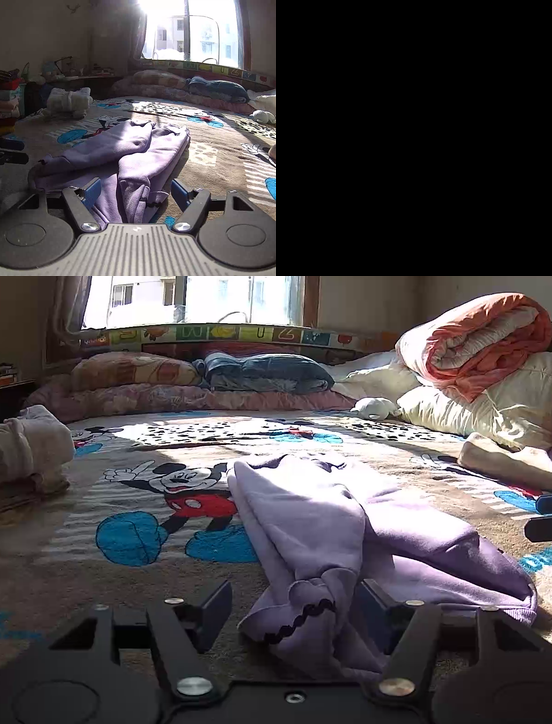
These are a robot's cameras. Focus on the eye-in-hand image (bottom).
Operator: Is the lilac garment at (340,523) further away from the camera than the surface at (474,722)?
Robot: Yes.
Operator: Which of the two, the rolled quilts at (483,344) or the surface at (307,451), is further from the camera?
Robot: The rolled quilts at (483,344).
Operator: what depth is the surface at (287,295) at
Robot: 176.9 centimeters.
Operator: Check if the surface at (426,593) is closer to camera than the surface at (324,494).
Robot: Yes.
